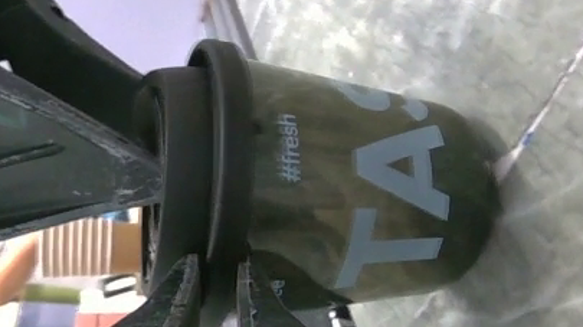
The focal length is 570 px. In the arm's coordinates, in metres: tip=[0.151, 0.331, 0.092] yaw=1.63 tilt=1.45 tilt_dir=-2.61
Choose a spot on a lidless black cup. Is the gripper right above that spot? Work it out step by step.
Lidless black cup: at (376, 189)
Where the gripper would land: (324, 273)
Gap right in the picture ≈ 0.007 m
Gap up in the picture ≈ 0.023 m
Picture right, in the arm's axes = (cos(yaw), sin(yaw)) = (cos(1.63), sin(1.63)) = (-0.059, 0.998)
Picture up, in the arm's axes = (-sin(yaw), cos(yaw)) = (-0.998, -0.059)
Move = gap right × picture right + gap up × picture up = 0.007 × (-0.059, 0.998) + 0.023 × (-0.998, -0.059) = (-0.023, 0.006) m
New position = tip + move = (0.151, 0.331) + (-0.023, 0.006) = (0.128, 0.337) m
Length of the move = √((-0.023)² + 0.006²) = 0.024 m
Lined up (within 0.02 m)? 0.024 ≥ 0.02, so no
